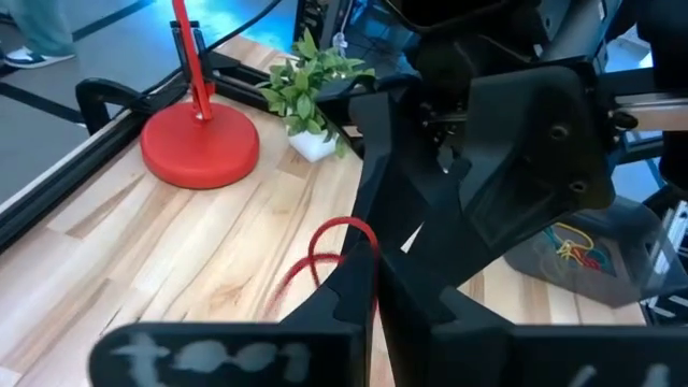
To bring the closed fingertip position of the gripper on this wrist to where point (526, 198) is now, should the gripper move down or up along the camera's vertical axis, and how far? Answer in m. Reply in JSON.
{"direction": "up", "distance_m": 0.019}

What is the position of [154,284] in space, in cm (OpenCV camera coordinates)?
(-19.2, 8.7, 34.6)

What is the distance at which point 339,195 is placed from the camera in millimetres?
481

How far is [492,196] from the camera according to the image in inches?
4.49

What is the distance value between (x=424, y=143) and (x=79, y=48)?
2.414 meters

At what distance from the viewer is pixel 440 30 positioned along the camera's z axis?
13.8cm

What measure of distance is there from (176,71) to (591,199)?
0.572 m

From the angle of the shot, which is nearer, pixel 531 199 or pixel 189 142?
pixel 531 199

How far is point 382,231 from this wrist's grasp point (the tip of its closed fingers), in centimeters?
3.1

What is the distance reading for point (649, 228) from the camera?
48.4 cm

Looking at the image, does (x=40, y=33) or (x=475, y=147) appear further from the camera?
(x=40, y=33)

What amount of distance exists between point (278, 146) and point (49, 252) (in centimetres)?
29.1

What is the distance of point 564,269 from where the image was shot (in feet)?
1.451

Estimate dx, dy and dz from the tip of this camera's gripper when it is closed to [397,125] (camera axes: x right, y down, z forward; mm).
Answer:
(11, -49, 36)

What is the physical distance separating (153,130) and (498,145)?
45.0 centimetres

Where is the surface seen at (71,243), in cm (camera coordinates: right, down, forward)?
(-28.1, 4.7, 35.2)

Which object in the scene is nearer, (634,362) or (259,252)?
(634,362)

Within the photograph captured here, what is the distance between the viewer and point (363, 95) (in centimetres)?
16.9

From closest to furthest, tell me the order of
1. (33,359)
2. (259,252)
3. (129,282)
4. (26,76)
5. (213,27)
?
(33,359)
(129,282)
(259,252)
(26,76)
(213,27)

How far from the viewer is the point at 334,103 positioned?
7.18 inches

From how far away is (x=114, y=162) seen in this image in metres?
0.427

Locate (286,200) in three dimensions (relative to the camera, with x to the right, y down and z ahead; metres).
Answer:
(-0.078, 0.004, 0.454)

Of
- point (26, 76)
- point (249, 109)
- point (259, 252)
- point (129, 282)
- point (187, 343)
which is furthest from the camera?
point (26, 76)

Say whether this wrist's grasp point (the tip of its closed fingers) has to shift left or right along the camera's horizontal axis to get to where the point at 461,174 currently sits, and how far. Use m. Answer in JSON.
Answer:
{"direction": "right", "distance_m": 0.027}

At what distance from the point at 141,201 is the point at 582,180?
42.9 centimetres

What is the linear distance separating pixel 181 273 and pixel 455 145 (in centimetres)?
31.5

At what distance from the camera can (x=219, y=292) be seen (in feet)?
1.171
